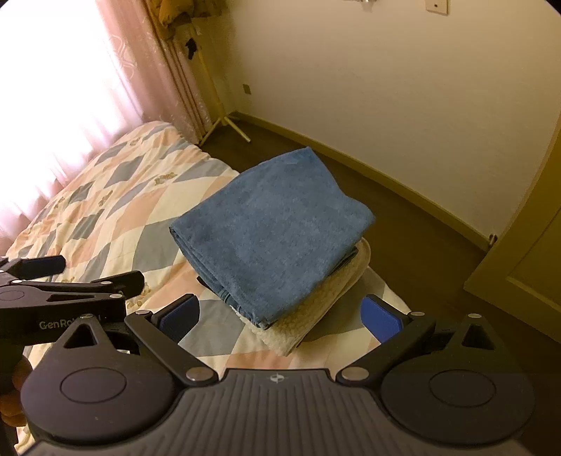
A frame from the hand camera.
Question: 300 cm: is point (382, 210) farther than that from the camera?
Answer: no

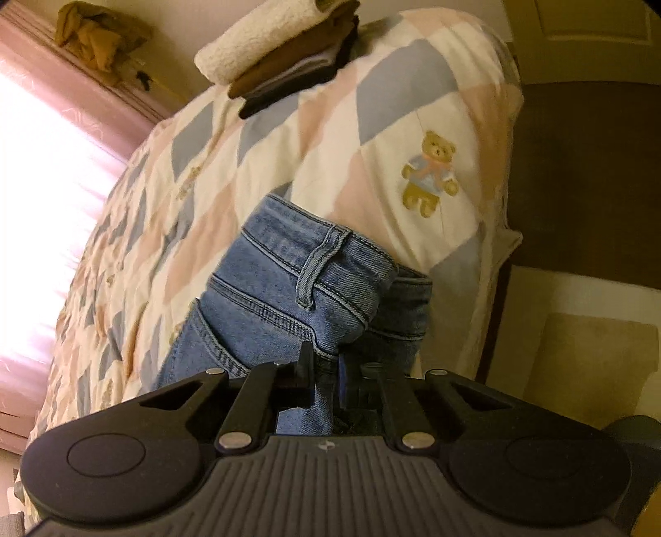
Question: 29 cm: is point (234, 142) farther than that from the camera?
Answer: yes

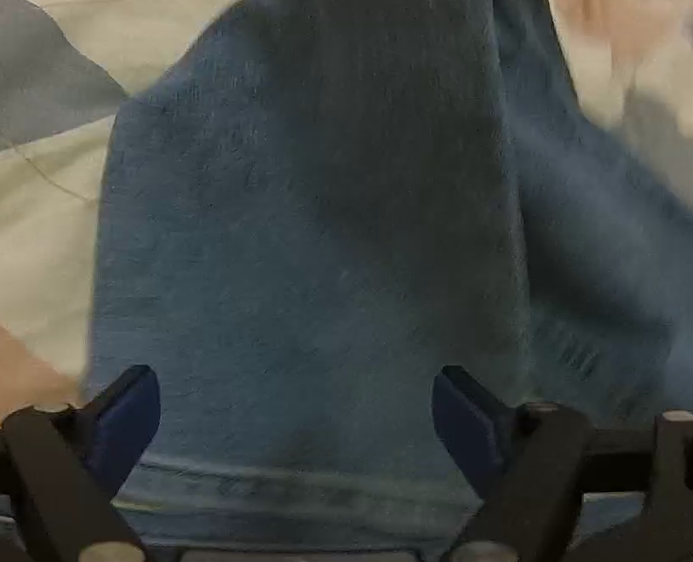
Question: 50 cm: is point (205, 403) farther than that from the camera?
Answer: no

